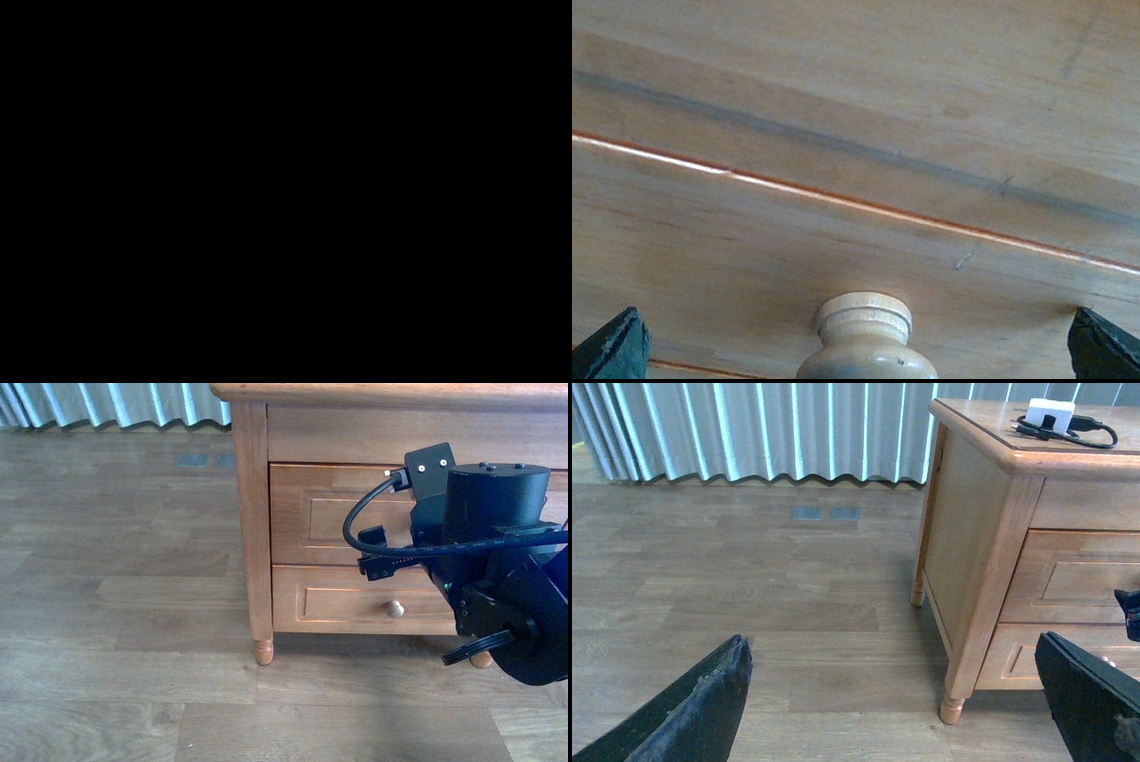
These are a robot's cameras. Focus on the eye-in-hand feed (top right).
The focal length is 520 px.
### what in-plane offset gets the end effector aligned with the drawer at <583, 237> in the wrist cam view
left 4.5 cm, up 2.1 cm

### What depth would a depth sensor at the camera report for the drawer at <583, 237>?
8.7 cm

